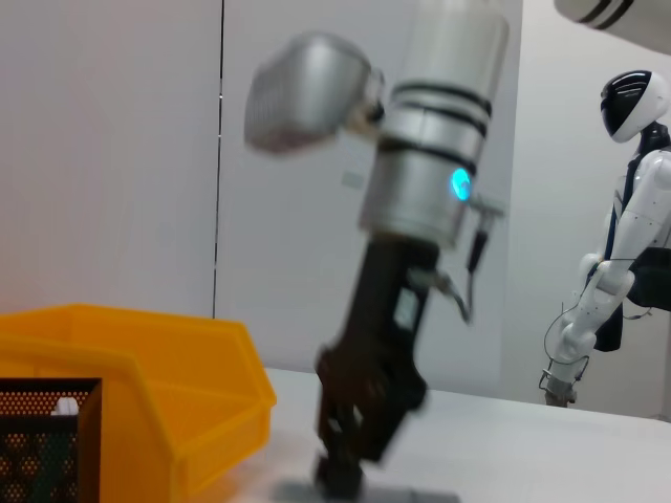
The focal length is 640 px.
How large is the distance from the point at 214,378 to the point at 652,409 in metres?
2.297

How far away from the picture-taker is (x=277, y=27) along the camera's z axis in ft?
2.829

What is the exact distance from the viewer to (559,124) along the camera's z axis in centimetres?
240.2

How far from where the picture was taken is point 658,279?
6.164ft

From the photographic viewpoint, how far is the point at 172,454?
0.402 meters

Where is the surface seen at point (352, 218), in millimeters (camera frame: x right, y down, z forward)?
(32, -48, 852)

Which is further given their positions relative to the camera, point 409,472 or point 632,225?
point 632,225

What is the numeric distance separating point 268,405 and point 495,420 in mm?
297

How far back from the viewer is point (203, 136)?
86.5cm

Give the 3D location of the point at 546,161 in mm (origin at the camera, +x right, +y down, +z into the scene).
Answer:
(820, -349, 2418)

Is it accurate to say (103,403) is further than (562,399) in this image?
No

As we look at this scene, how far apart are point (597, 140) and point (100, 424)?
7.689 feet

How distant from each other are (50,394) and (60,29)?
0.377m

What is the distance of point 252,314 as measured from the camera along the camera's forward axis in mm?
901

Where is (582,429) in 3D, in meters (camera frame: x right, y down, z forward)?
(0.268, 0.185, 0.681)

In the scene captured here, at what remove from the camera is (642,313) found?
93.47 inches

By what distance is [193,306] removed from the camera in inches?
34.34

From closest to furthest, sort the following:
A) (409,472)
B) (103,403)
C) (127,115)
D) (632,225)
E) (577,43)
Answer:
(103,403) → (409,472) → (127,115) → (632,225) → (577,43)

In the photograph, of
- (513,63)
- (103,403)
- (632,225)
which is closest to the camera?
(103,403)

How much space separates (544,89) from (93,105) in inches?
82.38

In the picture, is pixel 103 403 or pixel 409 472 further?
pixel 409 472

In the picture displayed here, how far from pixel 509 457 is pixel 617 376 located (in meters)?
2.049

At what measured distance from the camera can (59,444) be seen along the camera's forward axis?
0.325 m
